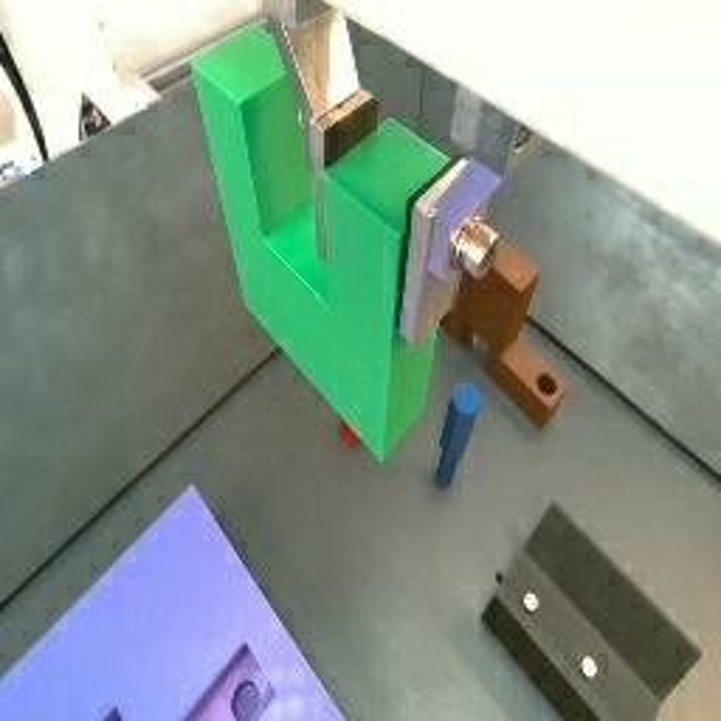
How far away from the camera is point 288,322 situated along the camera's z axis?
21.3 centimetres

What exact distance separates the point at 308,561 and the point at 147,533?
12.7cm

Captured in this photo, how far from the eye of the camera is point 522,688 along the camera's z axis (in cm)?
32.8

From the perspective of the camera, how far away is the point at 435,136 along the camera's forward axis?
0.53 m

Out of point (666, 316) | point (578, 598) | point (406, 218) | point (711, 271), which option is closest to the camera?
point (406, 218)

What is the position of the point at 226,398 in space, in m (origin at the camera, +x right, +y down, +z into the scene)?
(-0.127, 0.026, 0.446)

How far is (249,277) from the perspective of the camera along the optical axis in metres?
0.23

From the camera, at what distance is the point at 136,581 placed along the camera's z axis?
1.013 feet

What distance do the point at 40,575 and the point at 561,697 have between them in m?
0.41

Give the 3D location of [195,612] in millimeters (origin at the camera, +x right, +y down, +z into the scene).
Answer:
(-107, 128, 301)

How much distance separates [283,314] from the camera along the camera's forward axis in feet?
0.70

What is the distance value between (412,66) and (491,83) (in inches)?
19.57

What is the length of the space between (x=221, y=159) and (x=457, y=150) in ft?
1.18

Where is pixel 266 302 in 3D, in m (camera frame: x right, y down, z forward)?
(-0.043, -0.023, 0.224)

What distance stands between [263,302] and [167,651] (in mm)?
194

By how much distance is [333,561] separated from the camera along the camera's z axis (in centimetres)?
37.1

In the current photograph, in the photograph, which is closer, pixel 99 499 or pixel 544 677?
pixel 544 677

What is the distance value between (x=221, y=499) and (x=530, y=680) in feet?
0.90

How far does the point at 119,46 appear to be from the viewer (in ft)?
2.44

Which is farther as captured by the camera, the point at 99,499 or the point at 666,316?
the point at 666,316

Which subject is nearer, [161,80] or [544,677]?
[544,677]

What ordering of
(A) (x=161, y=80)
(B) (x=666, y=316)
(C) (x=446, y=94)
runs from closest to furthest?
(B) (x=666, y=316) < (C) (x=446, y=94) < (A) (x=161, y=80)

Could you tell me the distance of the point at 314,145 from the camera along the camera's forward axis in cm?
13.9
